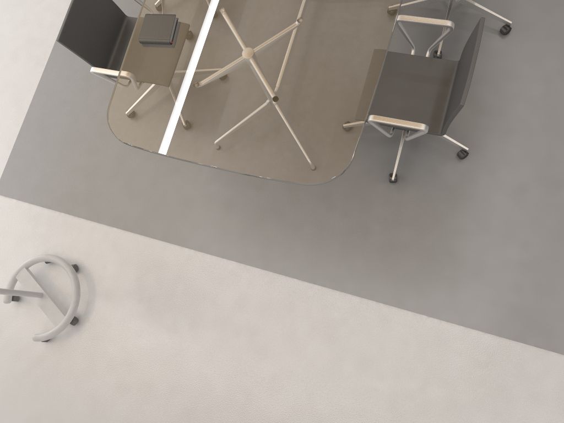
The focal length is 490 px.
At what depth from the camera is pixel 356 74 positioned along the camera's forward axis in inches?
89.9

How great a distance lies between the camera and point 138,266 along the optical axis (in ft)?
10.2

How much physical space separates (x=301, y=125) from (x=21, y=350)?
2359mm

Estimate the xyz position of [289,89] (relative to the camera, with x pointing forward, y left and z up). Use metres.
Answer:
(2.34, -0.04, 0.59)

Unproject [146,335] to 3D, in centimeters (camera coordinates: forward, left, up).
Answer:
(299, 83, -76)

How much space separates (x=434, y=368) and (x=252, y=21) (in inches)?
80.2

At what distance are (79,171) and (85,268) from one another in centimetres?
68

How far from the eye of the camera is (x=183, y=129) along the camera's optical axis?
2.42 meters

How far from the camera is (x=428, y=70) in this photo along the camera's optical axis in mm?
2520

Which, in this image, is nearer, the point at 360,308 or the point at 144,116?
the point at 144,116

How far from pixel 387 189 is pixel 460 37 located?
3.43 ft

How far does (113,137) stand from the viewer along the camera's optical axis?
132 inches

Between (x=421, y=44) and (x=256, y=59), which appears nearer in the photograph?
(x=256, y=59)

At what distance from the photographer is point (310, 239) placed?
9.48 ft

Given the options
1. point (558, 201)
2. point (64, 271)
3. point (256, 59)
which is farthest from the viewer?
point (64, 271)

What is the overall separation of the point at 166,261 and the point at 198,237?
25cm

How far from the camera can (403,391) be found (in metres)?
2.59

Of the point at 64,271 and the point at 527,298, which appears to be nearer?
the point at 527,298

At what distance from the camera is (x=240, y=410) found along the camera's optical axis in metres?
2.76

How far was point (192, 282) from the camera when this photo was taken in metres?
3.00

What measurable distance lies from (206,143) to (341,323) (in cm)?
124

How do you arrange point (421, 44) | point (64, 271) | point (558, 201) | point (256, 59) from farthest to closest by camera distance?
1. point (64, 271)
2. point (421, 44)
3. point (558, 201)
4. point (256, 59)

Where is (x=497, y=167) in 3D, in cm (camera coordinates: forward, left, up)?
(275, -121, 25)
